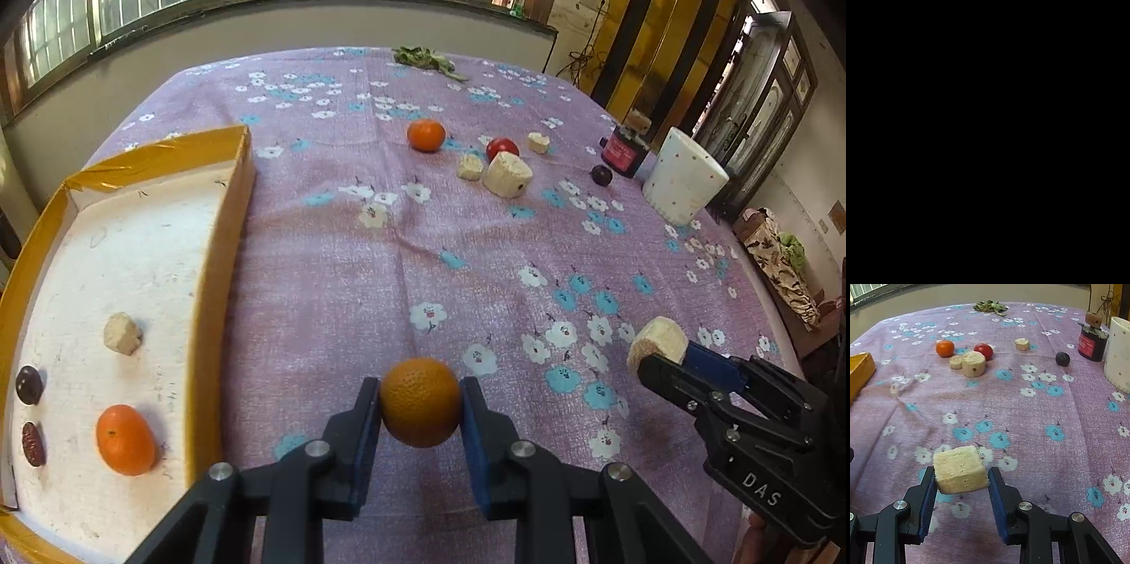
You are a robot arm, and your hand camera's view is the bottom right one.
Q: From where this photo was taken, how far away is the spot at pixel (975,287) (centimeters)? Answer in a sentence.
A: The distance from the camera to the spot at pixel (975,287) is 99.3 centimeters.
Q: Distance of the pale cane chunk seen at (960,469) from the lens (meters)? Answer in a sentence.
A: The depth of the pale cane chunk seen at (960,469) is 0.109 meters.
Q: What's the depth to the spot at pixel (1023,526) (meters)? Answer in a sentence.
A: The spot at pixel (1023,526) appears at a camera distance of 0.070 meters.
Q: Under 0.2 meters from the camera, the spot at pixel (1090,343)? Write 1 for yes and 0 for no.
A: 0
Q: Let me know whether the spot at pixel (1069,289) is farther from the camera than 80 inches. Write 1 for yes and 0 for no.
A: 0
